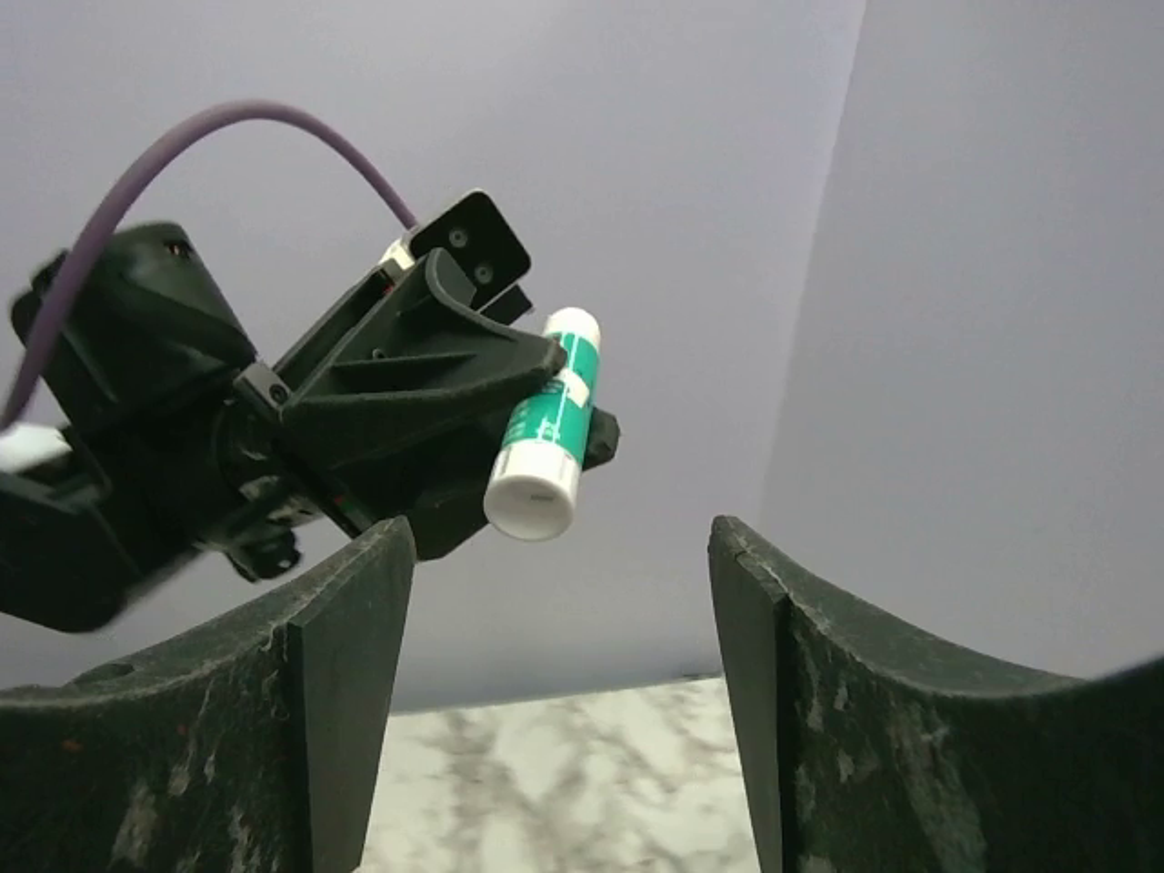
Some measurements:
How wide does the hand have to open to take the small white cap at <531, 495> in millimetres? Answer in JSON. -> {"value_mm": 18}
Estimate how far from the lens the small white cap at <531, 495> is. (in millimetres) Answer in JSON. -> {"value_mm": 149}
